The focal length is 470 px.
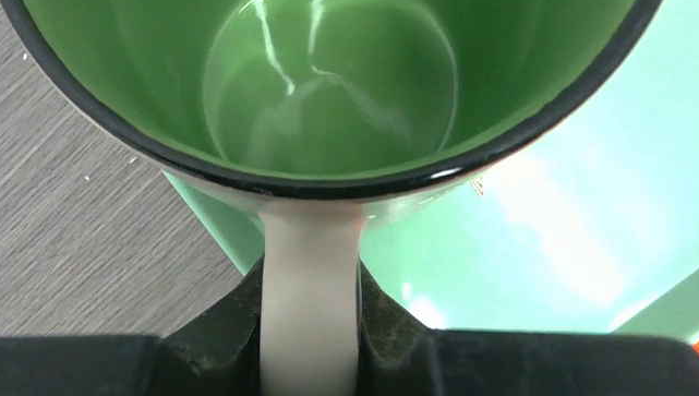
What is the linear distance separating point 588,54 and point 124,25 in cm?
10.0

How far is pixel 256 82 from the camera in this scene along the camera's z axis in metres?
0.160

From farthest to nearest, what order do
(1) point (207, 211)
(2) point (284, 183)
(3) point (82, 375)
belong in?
(1) point (207, 211), (2) point (284, 183), (3) point (82, 375)

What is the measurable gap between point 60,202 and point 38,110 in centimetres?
3.9

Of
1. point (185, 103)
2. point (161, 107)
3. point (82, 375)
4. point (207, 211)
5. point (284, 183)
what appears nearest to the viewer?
point (82, 375)

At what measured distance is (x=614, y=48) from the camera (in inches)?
2.59

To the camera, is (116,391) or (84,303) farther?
(84,303)

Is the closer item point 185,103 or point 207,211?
point 185,103

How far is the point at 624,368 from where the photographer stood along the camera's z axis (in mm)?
34

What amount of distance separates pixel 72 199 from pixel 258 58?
10.2 cm

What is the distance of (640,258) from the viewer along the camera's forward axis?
0.599ft

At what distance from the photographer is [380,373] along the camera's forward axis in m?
0.063

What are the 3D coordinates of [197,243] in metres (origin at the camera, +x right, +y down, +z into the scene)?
(-0.062, 0.019, 0.189)

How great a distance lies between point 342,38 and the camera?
0.162 m

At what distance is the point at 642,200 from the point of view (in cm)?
18.2

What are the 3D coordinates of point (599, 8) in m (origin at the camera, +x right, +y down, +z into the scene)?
(0.041, -0.031, 0.080)

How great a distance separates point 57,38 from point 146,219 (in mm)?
124

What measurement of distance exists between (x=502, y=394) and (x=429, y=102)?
0.135 m

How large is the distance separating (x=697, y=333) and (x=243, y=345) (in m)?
0.166

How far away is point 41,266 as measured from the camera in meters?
0.189

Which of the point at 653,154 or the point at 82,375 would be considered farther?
the point at 653,154

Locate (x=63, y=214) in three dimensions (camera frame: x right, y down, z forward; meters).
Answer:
(-0.120, 0.007, 0.189)

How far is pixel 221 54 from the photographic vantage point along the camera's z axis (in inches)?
6.20
